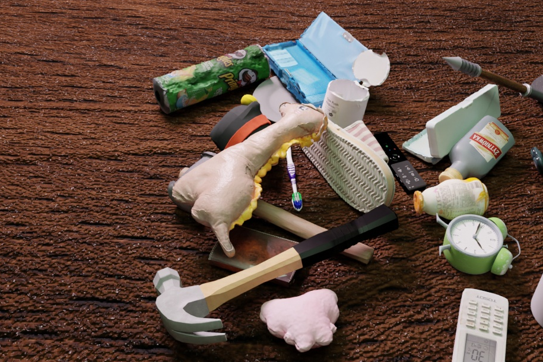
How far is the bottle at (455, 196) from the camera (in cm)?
83.1
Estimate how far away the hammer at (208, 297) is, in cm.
70.7
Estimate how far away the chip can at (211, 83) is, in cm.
105.5
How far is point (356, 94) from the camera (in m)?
0.917
